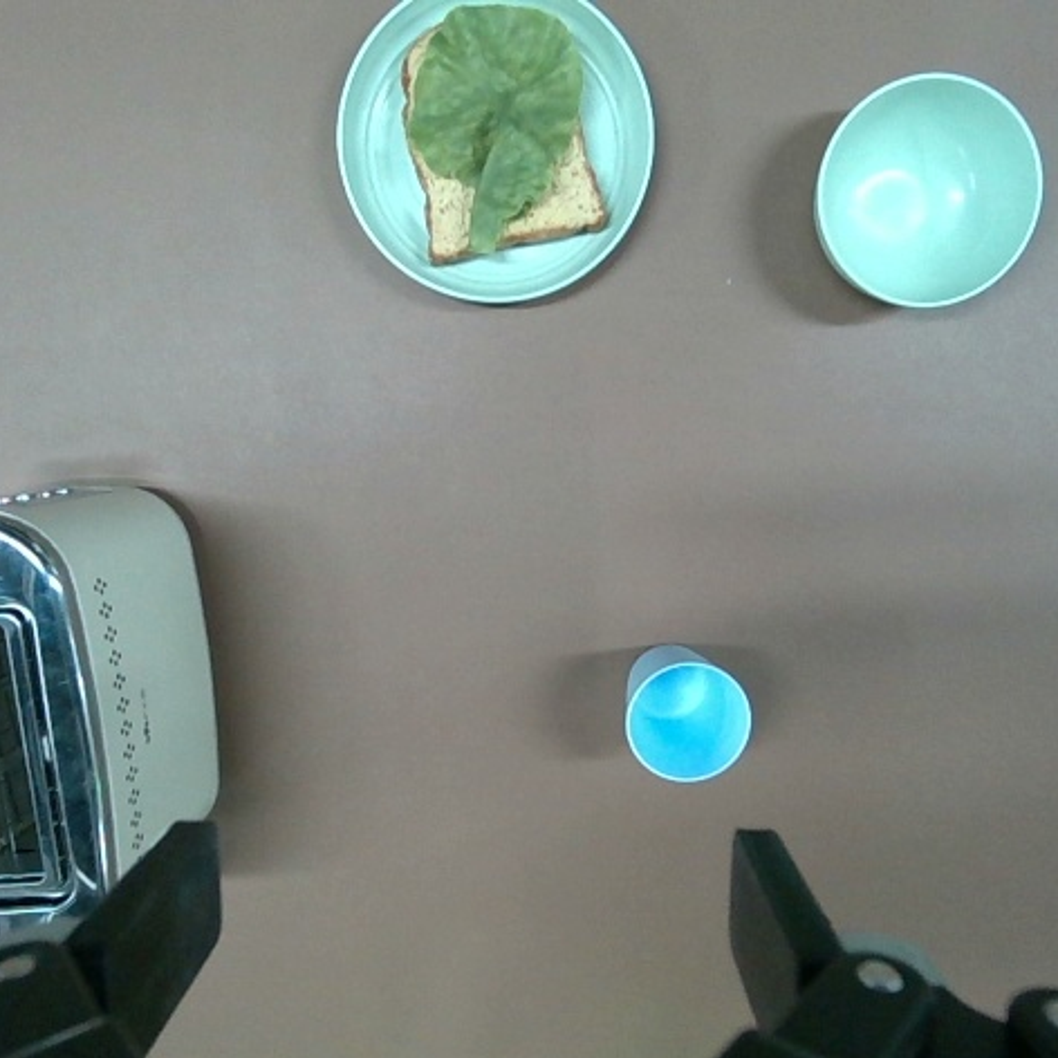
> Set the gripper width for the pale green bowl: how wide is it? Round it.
5 inches.
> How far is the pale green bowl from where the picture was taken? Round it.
22 inches.
